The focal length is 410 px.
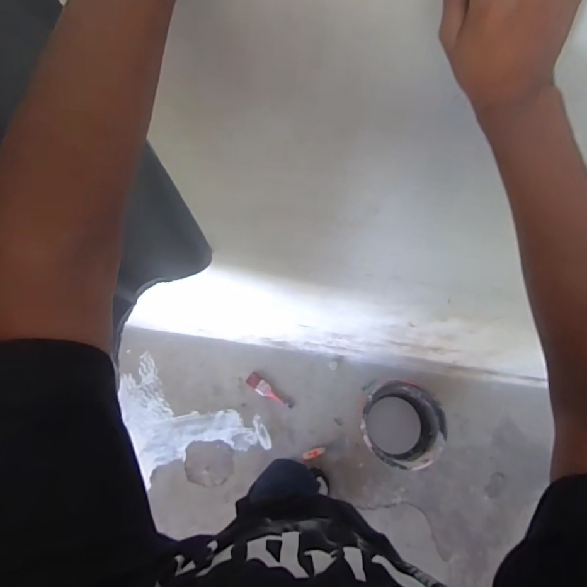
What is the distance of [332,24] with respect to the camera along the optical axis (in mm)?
363

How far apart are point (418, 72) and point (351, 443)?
134.5cm

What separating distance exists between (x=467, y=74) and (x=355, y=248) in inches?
18.47

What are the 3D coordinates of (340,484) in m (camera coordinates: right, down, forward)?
(0.164, 0.663, 1.450)

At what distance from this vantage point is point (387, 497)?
4.688 feet

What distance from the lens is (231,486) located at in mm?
1439

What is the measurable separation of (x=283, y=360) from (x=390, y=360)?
1.299 ft

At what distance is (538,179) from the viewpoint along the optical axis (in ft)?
1.01

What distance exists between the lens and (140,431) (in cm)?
147.0

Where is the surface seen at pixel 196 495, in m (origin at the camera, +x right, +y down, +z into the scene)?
(-0.329, 0.691, 1.430)

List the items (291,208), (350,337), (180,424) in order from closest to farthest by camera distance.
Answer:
(291,208)
(350,337)
(180,424)

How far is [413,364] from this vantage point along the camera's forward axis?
1.50 metres

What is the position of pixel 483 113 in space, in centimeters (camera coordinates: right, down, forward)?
(15.8, -15.0, 34.1)

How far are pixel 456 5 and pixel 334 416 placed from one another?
54.81 inches

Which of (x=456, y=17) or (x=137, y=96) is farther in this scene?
(x=456, y=17)

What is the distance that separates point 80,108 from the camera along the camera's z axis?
23.7 cm

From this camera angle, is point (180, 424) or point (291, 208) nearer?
point (291, 208)

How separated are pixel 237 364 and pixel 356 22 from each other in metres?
1.33

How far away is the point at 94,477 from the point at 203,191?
1.541 ft

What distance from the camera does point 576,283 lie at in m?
0.29

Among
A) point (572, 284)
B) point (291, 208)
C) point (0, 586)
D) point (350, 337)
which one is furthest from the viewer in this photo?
point (350, 337)

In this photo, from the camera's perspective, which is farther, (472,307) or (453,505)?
(453,505)

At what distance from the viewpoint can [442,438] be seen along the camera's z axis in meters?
1.33
